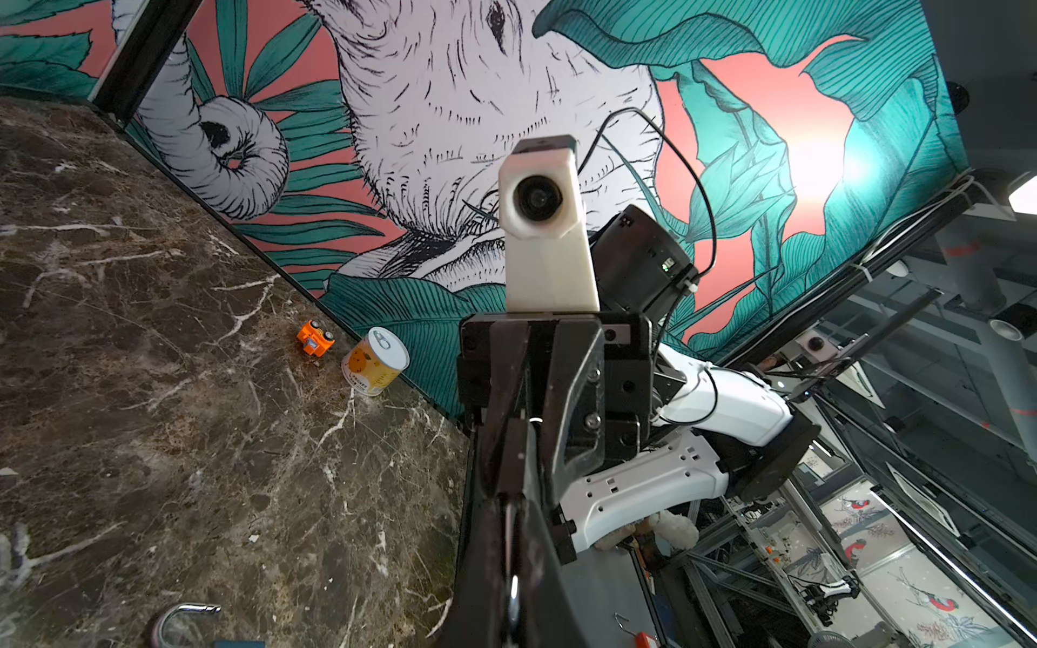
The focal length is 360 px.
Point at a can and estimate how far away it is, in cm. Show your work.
Location: (376, 360)
Endpoints: (356, 344), (393, 378)
Span in the image = √((393 - 356)² + (378 - 344)²) = 50 px
Physical span ≈ 7.0 cm
Distance from the camera = focal length · physical span / span in the image = 360 · 7.0 / 50 = 50.4 cm
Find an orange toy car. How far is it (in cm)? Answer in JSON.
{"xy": [315, 338], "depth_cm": 49.2}
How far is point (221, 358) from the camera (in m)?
0.400
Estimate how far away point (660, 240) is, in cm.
24.0
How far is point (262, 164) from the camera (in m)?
0.586
